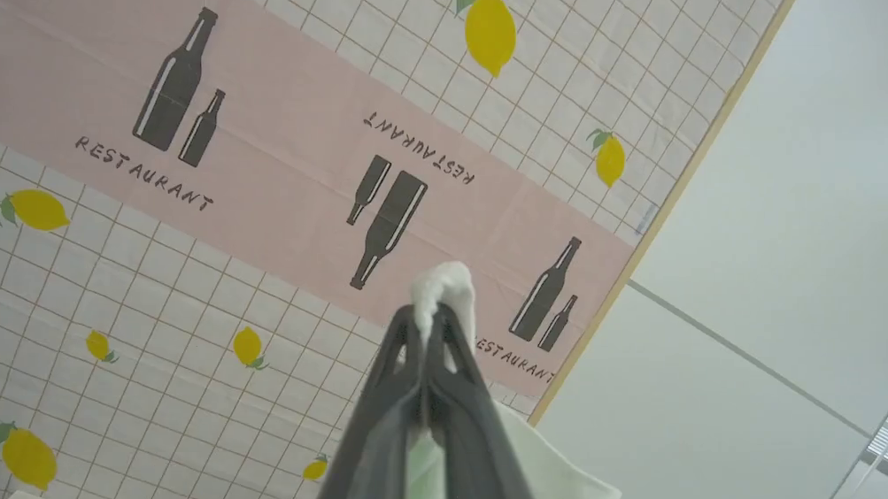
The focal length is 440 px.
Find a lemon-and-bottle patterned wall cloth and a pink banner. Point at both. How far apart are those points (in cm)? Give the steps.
Lemon-and-bottle patterned wall cloth: at (156, 204), depth ≈ 59.2 cm
Pink banner: at (61, 72), depth ≈ 54.3 cm
Offset in the image plane ≈ 19.3 cm
Depth offset = 59.2 − 54.3 = 4.9 cm
Total distance = √(offset in the image plane² + depth offset²) = √(19.3² + 4.9²) = 19.9 cm
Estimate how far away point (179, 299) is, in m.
0.622
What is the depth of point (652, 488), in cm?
83.1
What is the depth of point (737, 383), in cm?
77.3
